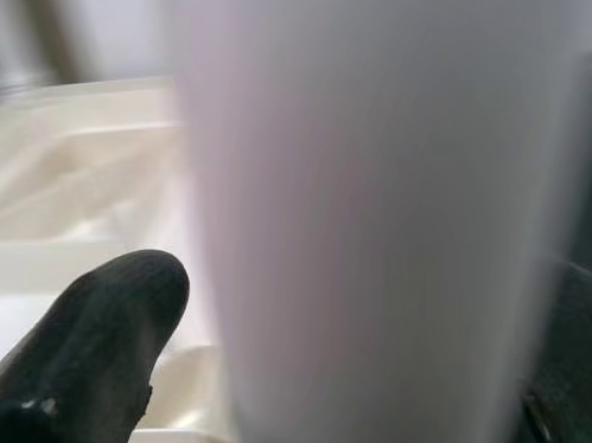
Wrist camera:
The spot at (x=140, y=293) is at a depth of 8 cm.
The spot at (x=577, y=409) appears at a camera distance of 7 cm.
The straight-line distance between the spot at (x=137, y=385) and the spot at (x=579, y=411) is 6 cm.
